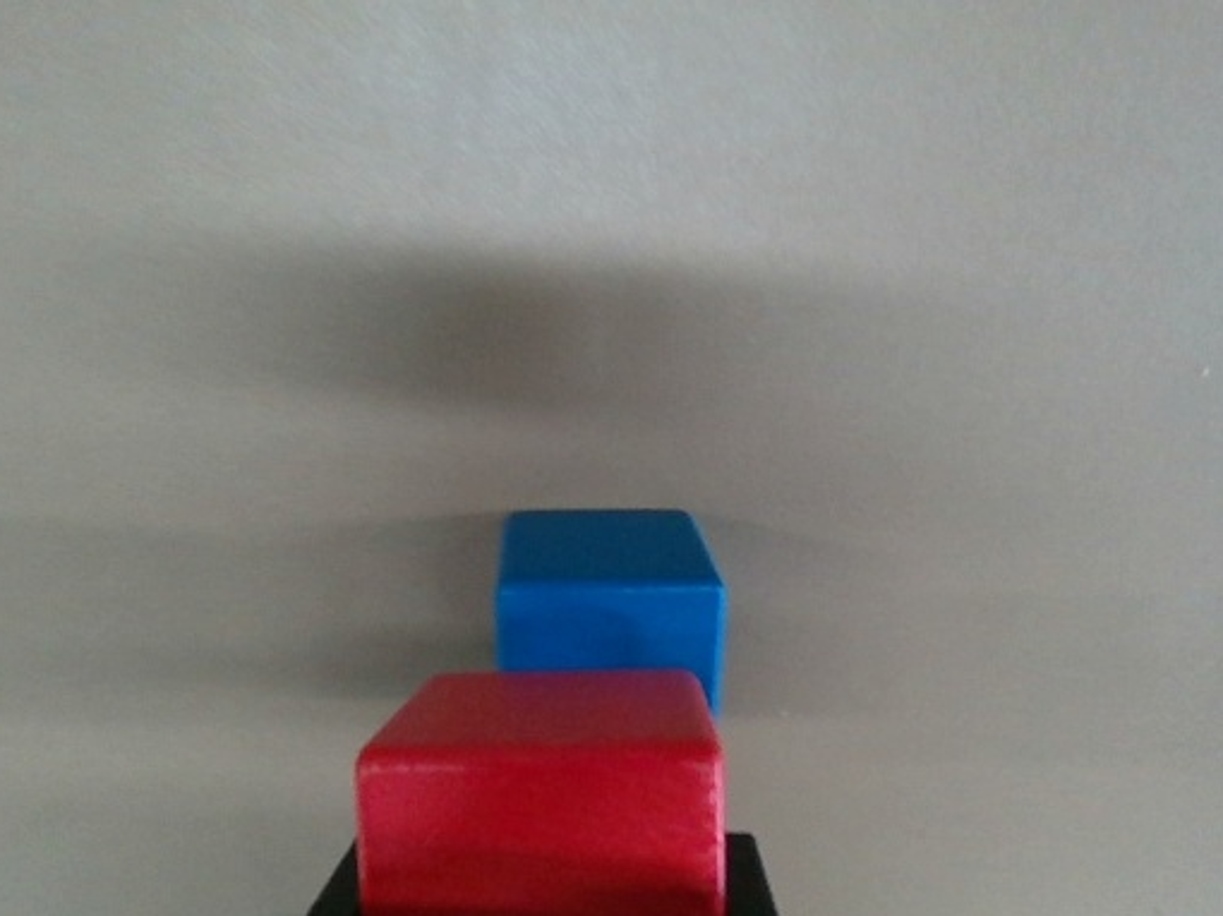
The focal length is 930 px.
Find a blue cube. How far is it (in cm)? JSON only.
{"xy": [612, 600], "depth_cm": 19.8}
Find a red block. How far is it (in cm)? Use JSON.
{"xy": [540, 910], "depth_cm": 12.8}
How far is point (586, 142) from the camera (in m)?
0.210
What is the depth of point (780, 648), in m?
0.257
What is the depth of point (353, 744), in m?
0.257
